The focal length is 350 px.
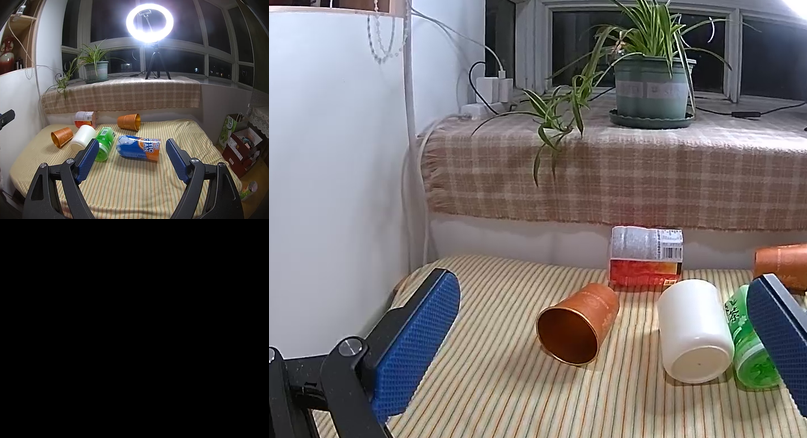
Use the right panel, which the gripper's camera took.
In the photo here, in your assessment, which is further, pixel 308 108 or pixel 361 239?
pixel 361 239

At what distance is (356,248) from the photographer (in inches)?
17.59

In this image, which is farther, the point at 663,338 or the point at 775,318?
the point at 663,338

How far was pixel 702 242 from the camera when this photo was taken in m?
0.487

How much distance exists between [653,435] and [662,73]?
1.614 ft

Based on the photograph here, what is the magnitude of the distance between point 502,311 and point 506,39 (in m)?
0.928

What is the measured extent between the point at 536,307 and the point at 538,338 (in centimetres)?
8.2

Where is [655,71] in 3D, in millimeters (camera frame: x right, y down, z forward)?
(178, -230, 488)

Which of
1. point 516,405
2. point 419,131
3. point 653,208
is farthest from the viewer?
point 419,131

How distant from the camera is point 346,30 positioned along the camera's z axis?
358 mm

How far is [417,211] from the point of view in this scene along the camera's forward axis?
1.882 ft

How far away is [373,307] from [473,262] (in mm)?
181

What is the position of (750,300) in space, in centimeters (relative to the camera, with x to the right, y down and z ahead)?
(6.6, 2.8, 9.5)

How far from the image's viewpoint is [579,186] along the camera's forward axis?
1.638 feet

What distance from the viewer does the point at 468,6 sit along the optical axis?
630mm

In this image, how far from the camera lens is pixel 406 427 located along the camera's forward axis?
27.6 cm

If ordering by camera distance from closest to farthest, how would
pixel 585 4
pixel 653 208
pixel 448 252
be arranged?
1. pixel 653 208
2. pixel 448 252
3. pixel 585 4

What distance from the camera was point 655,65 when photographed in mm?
483

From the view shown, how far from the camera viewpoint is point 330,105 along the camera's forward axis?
367 millimetres

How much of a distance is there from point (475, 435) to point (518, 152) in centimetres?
37.3

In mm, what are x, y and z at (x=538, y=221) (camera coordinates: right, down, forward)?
(1, 4, 542)

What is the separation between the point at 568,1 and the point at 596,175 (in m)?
0.860

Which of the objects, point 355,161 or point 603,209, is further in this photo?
point 603,209
